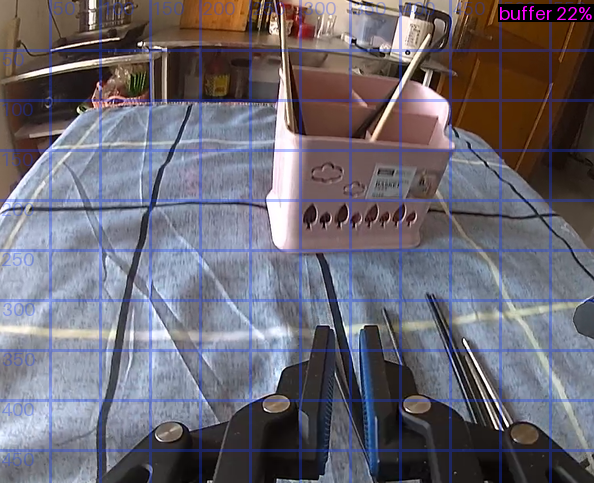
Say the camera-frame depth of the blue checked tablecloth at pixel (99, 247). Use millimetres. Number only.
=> 283
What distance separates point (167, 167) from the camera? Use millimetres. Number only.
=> 391
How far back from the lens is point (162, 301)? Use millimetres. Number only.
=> 249
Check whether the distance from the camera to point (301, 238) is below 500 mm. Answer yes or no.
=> yes
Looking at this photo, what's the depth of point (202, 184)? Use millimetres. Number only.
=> 369
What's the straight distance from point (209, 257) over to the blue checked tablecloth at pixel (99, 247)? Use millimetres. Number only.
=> 108
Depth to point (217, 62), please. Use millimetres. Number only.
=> 1371
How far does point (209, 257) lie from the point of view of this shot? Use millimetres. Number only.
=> 287
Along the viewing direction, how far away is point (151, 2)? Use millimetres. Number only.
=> 1232
